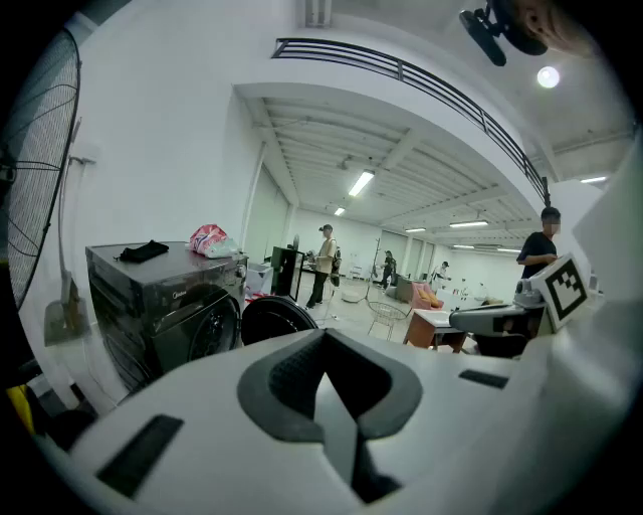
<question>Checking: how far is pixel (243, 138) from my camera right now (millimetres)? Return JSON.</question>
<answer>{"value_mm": 1410}</answer>
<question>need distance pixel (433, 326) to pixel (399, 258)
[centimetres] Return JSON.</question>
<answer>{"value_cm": 384.4}</answer>
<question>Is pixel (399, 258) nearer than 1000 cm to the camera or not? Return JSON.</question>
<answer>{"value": true}</answer>
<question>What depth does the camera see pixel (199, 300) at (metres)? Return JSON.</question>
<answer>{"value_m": 0.386}</answer>
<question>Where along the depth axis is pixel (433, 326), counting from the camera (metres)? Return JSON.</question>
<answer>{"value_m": 1.195}</answer>
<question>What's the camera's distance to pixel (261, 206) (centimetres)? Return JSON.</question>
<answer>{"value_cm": 288.8}</answer>
